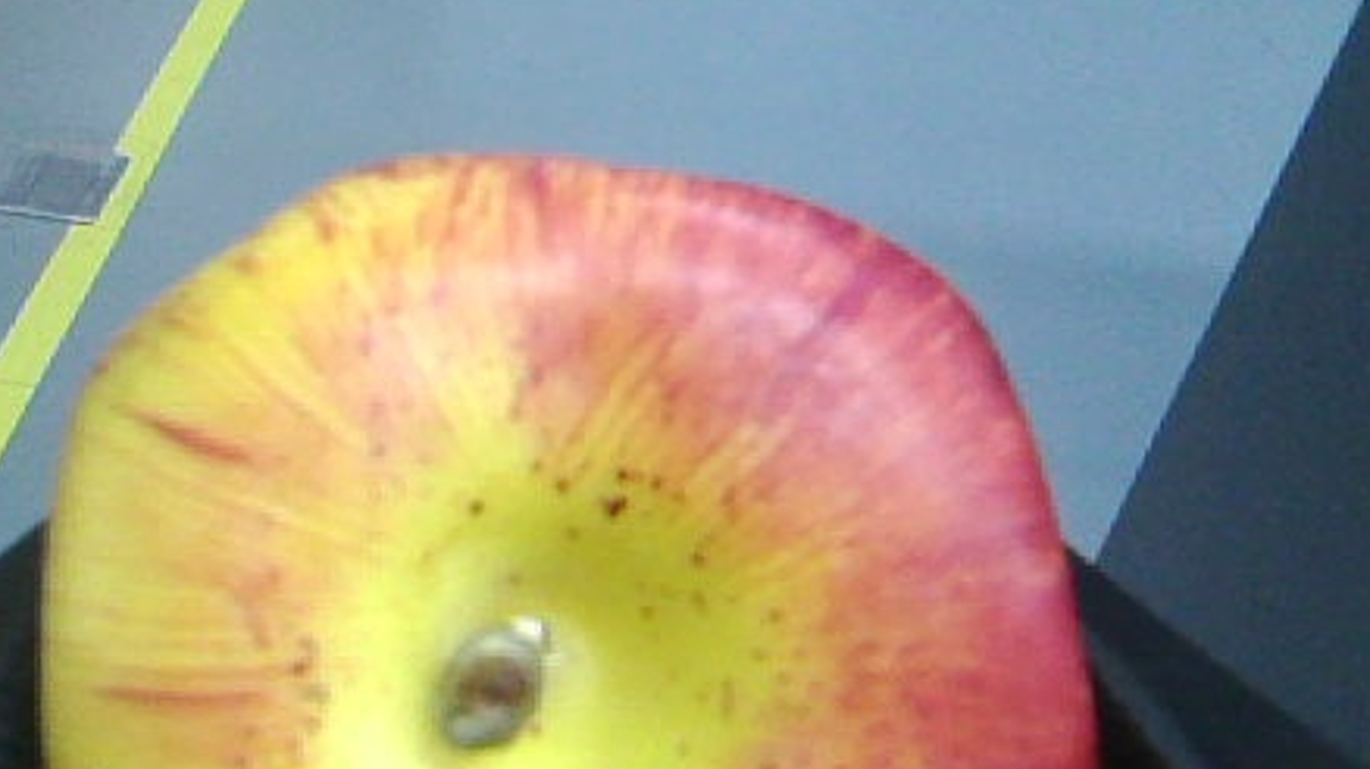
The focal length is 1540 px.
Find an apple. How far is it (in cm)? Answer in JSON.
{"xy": [564, 633], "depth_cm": 9.3}
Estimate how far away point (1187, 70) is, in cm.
194.7
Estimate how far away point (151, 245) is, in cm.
163.7
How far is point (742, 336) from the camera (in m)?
0.09
